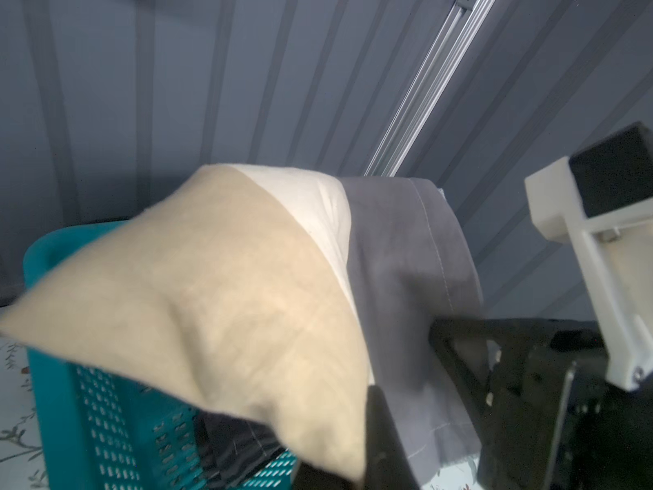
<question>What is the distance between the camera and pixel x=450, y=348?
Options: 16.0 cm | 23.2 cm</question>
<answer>16.0 cm</answer>
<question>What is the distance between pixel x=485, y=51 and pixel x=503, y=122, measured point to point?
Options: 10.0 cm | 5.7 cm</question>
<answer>10.0 cm</answer>
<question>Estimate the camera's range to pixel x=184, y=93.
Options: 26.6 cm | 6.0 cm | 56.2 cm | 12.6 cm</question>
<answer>26.6 cm</answer>
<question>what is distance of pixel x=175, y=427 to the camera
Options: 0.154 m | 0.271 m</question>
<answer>0.271 m</answer>
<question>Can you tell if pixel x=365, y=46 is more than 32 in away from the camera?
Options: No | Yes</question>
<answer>No</answer>
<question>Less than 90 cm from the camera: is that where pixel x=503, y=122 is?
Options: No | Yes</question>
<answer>Yes</answer>
